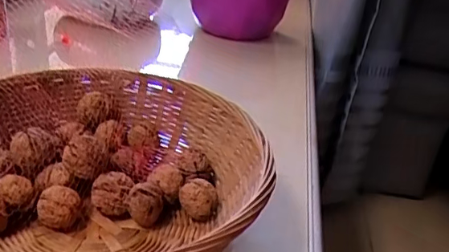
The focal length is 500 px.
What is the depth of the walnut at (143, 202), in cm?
39.3
